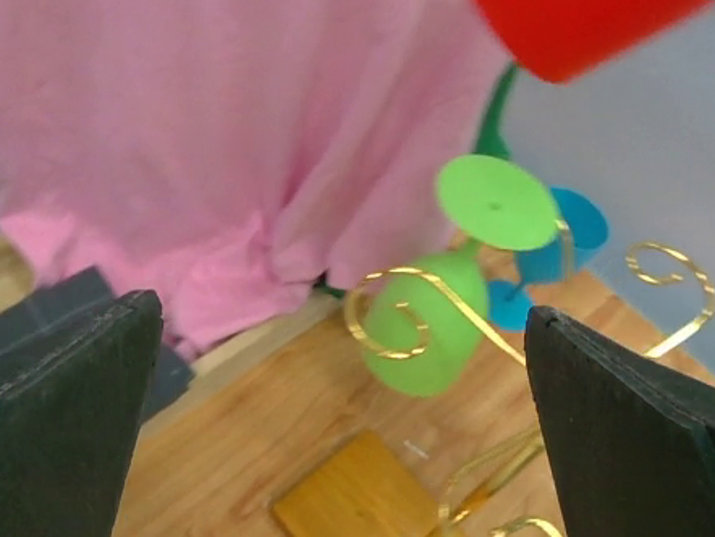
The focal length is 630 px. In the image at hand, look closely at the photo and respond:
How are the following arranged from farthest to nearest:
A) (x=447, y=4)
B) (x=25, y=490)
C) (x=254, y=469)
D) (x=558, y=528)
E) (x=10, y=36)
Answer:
(x=558, y=528)
(x=254, y=469)
(x=10, y=36)
(x=447, y=4)
(x=25, y=490)

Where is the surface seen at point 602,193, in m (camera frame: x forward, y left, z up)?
(0.846, -0.327, 0.101)

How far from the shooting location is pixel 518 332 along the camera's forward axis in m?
0.758

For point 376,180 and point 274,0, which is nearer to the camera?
point 274,0

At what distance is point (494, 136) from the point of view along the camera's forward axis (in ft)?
1.703

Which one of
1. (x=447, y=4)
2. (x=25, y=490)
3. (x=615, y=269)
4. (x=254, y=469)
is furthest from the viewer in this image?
(x=615, y=269)

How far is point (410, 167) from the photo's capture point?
0.456 meters

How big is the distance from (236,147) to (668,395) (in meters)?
0.469

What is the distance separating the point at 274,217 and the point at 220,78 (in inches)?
6.65

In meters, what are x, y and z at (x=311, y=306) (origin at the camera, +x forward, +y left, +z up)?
(0.652, 0.048, -0.038)

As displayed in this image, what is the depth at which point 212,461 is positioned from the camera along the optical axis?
0.576 metres

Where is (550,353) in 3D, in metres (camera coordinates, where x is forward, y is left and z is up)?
(0.134, -0.040, -0.018)

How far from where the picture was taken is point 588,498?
0.372 feet

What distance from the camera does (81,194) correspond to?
59.4 centimetres

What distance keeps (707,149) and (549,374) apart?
717 mm

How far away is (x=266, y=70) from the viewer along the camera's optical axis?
447 mm

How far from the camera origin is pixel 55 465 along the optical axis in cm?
9.9

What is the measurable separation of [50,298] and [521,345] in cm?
50.9

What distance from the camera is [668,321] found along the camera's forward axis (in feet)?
2.750

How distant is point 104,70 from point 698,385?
1.549 feet

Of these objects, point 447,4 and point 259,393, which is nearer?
point 447,4

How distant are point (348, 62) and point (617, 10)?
26.5cm

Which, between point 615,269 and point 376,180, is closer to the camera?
point 376,180
